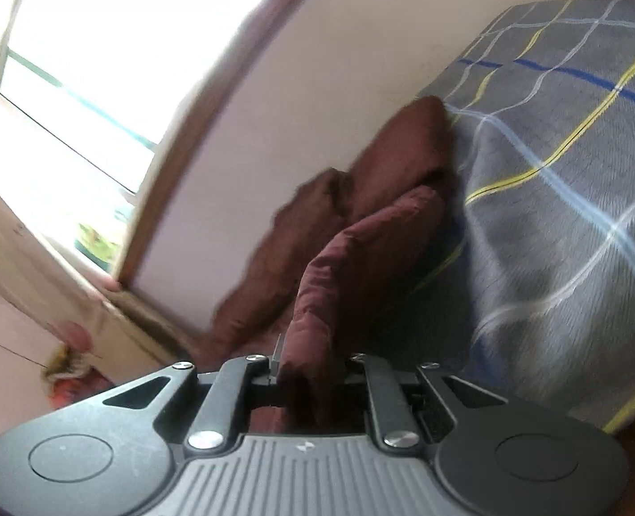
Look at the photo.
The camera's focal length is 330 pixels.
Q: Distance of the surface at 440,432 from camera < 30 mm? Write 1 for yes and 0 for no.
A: 0
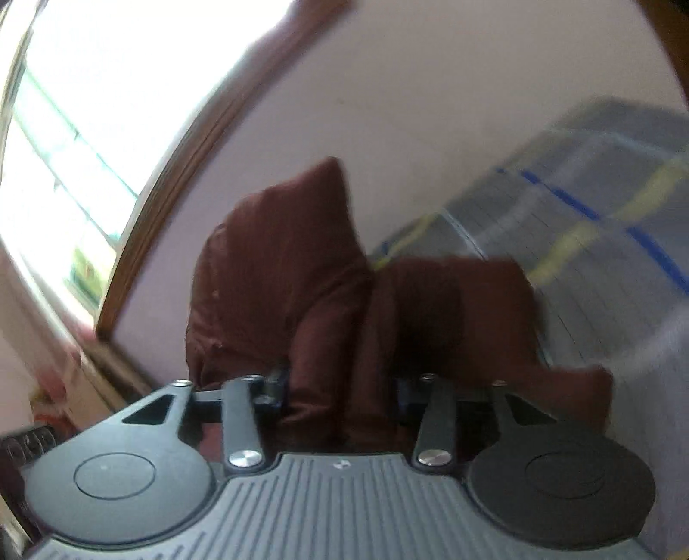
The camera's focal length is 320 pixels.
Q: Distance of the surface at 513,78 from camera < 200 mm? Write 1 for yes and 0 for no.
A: 0
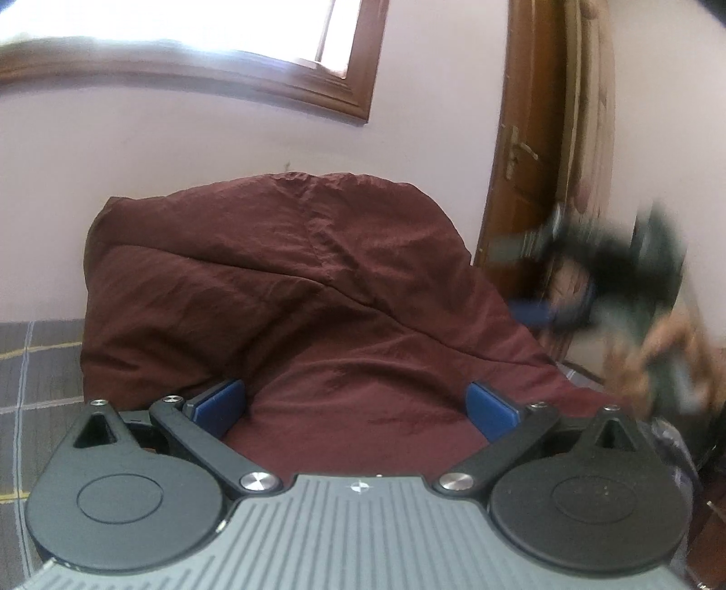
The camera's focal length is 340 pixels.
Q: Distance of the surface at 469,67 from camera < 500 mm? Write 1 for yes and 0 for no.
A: 0
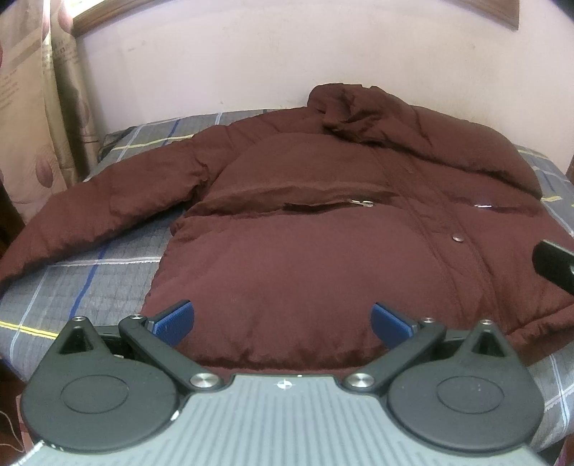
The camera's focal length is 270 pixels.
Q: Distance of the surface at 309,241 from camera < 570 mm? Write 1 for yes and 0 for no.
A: 1
